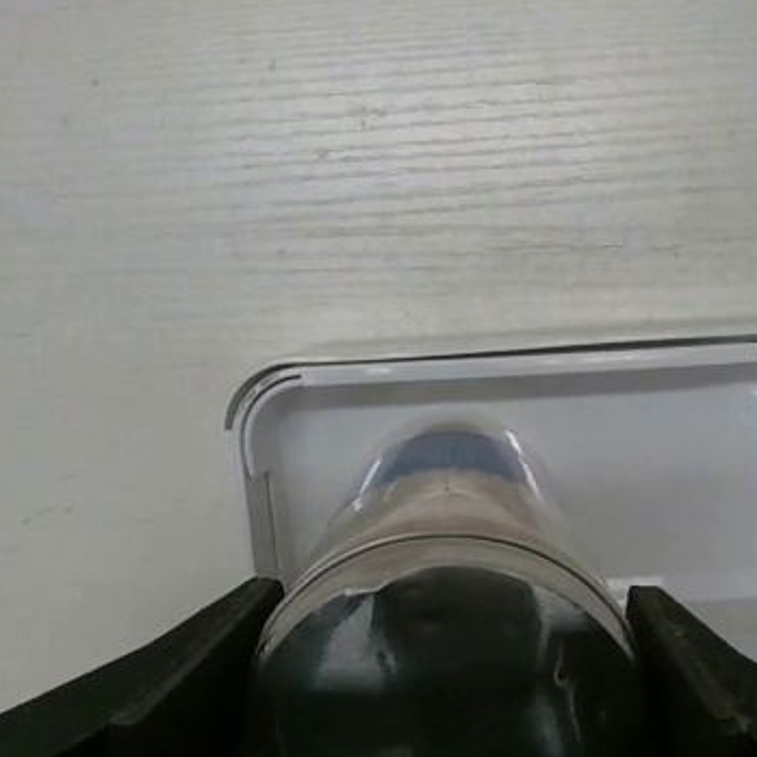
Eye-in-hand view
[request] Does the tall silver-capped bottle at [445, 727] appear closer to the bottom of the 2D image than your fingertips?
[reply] yes
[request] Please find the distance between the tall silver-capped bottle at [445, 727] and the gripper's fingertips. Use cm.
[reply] 4.2
